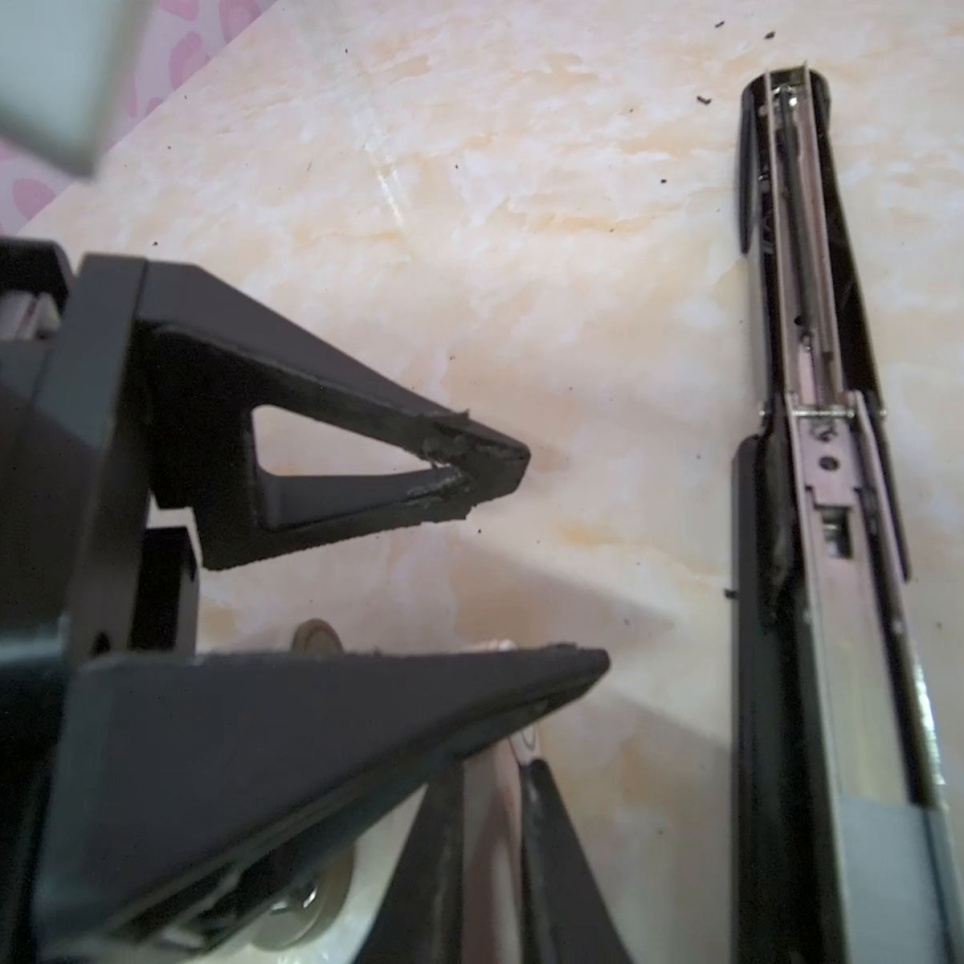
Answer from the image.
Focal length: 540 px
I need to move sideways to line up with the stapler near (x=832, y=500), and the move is 0.073 meters right.
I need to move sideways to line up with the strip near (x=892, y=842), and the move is 0.062 meters right.
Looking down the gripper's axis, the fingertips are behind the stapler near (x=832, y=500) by 0.036 meters.
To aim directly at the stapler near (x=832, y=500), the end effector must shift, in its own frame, up.
